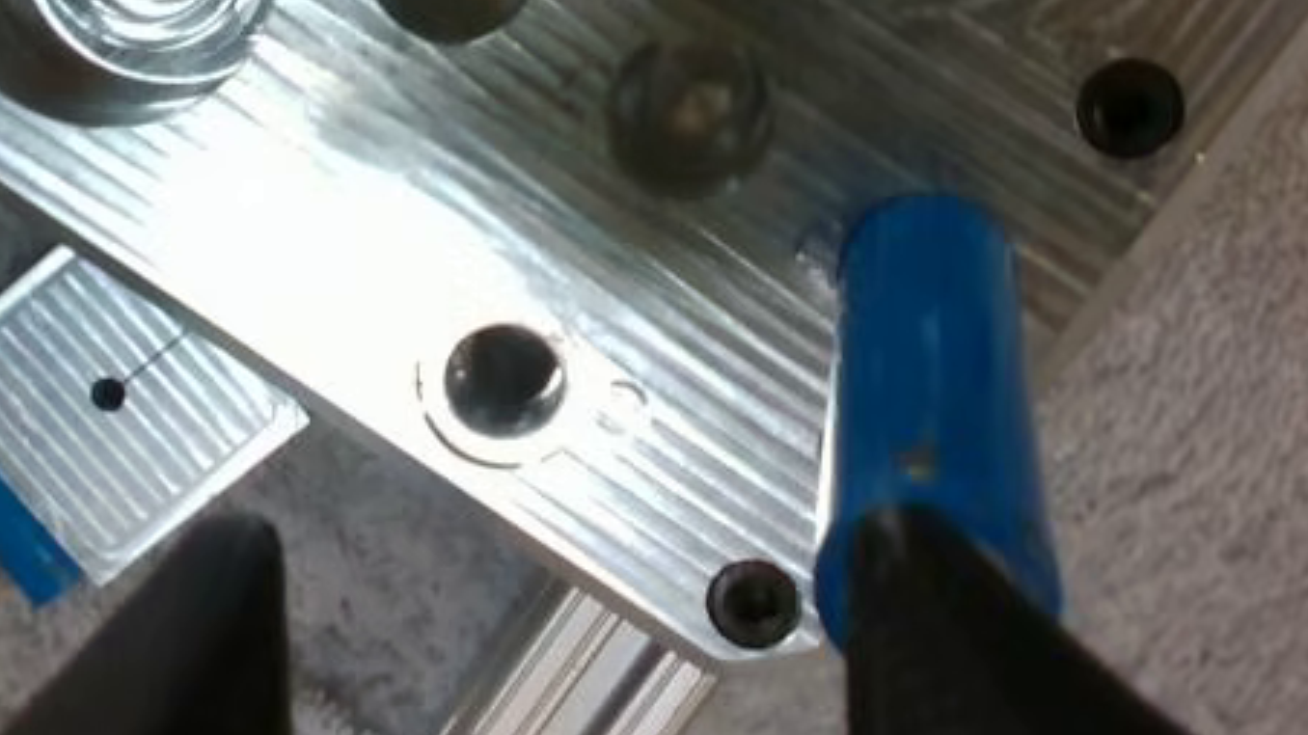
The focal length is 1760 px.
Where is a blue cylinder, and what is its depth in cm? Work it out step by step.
Position in the image: (927, 397)
Edges: (828, 428), (1028, 399)
Span in the image = √((1028 − 828)² + (428 − 399)²) = 202 px
Real span ≈ 1.8 cm
Distance = focal length × real span / span in the image = 1760 × 1.8 / 202 = 15.7 cm
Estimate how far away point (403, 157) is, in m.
0.195
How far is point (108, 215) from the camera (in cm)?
20.1
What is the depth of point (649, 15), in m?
0.189
